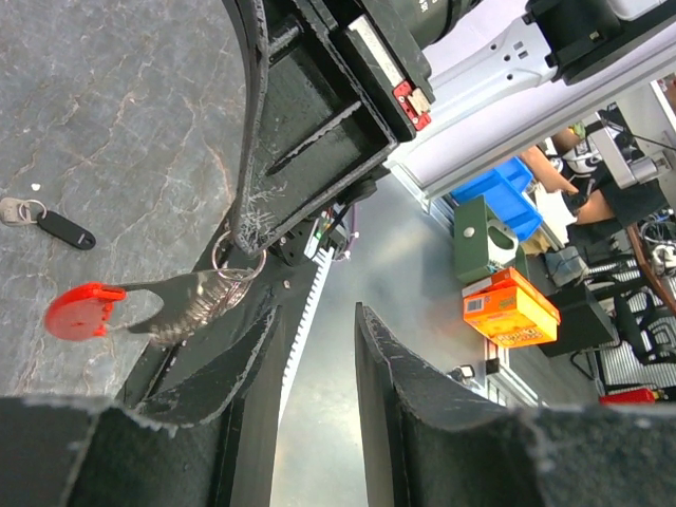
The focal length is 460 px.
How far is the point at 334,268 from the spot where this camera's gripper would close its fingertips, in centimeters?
47.0

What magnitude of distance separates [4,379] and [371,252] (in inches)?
19.31

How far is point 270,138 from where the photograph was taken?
188mm

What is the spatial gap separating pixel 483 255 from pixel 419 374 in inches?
30.82

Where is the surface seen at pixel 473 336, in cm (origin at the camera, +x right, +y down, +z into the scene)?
(24.3, 14.9, 82.8)

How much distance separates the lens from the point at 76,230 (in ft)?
1.252

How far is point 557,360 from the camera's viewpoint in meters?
3.361

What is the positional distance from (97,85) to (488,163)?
25.42 inches

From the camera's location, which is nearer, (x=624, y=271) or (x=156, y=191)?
(x=156, y=191)

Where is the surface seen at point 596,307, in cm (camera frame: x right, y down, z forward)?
(167.5, 35.4, 299.8)

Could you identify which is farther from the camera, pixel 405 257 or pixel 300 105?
pixel 405 257

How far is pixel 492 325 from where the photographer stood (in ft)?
2.664

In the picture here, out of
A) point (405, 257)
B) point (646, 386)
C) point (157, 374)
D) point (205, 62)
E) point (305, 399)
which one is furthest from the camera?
point (646, 386)

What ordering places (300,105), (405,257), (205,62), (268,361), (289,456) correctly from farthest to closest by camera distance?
(405,257) → (205,62) → (289,456) → (300,105) → (268,361)

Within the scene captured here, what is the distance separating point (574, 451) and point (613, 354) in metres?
4.594

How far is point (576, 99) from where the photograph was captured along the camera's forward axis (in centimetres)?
74.2

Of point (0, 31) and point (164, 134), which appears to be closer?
point (0, 31)

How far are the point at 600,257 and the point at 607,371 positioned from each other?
3.205 ft

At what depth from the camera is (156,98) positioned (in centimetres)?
51.0

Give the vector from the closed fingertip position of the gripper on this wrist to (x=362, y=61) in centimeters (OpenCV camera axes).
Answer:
(1.6, -9.1, 2.3)

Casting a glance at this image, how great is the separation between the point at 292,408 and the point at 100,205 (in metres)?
0.275

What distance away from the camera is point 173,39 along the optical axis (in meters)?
0.569

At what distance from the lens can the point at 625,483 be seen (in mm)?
30

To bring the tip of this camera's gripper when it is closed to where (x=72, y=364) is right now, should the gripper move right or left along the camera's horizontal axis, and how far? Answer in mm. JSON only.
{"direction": "left", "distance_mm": 199}

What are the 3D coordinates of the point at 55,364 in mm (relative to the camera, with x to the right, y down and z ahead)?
(-213, 84, 334)

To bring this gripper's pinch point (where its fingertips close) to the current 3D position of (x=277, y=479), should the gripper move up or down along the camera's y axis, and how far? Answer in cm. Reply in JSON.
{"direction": "down", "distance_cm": 19.6}

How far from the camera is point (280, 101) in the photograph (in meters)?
0.186
